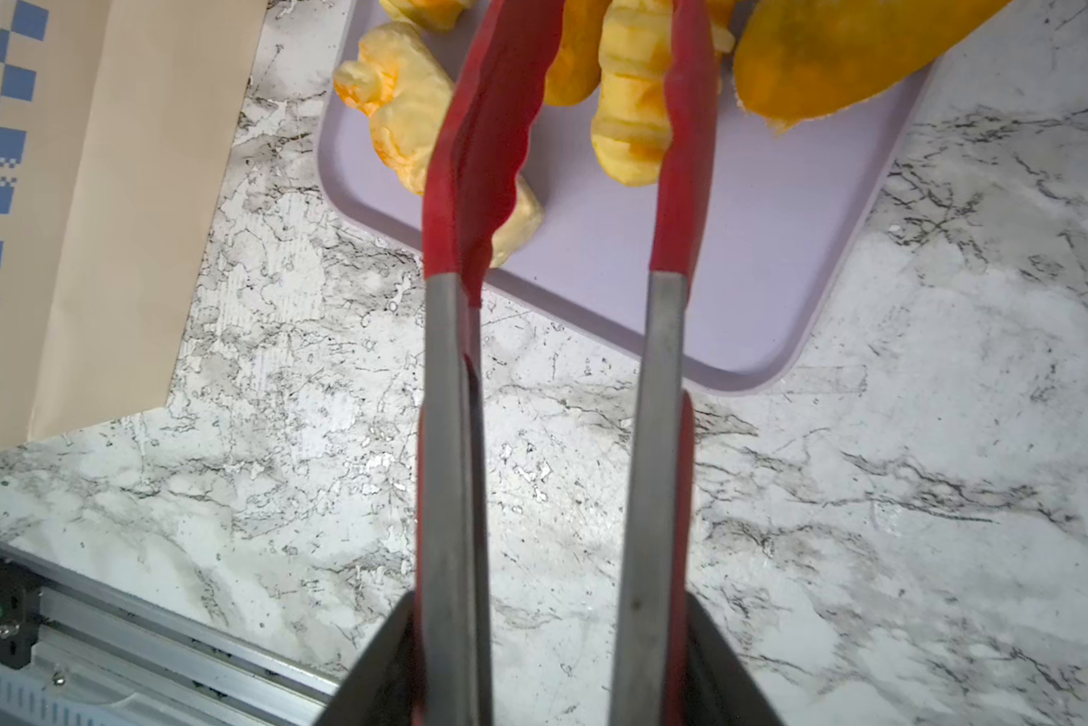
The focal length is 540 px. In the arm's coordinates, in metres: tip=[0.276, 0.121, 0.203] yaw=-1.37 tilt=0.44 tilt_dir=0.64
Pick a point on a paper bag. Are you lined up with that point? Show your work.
Paper bag: at (35, 0)
Spot straight below the gripper: (628, 395)
Error right in the image ≈ -0.240 m
Error up in the image ≈ 0.164 m
Image right, in the arm's axes = (cos(yaw), sin(yaw)) = (cos(-1.37), sin(-1.37)) = (0.199, -0.980)
Image up, in the arm's axes = (-sin(yaw), cos(yaw)) = (0.980, 0.199)
Move = error right × image right + error up × image up = -0.240 × (0.199, -0.980) + 0.164 × (0.980, 0.199) = (0.113, 0.268) m
Goal = tip + move = (0.276, 0.121) + (0.113, 0.268) = (0.389, 0.389) m
Distance to move = √(0.113² + 0.268²) = 0.291 m
Lined up (within 0.02 m)? 0.291 ≥ 0.02, so no
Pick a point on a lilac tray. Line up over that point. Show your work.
Lilac tray: at (794, 184)
Spot straight below the gripper: (628, 395)
Error right in the image ≈ 0.077 m
Error up in the image ≈ 0.099 m
Image right, in the arm's axes = (cos(yaw), sin(yaw)) = (cos(-1.37), sin(-1.37)) = (0.199, -0.980)
Image up, in the arm's axes = (-sin(yaw), cos(yaw)) = (0.980, 0.199)
Move = error right × image right + error up × image up = 0.077 × (0.199, -0.980) + 0.099 × (0.980, 0.199) = (0.112, -0.056) m
Goal = tip + move = (0.276, 0.121) + (0.112, -0.056) = (0.388, 0.065) m
Distance to move = √(0.112² + (-0.056)²) = 0.125 m
Lined up before moving (within 0.02 m)? 0.125 ≥ 0.02, so no
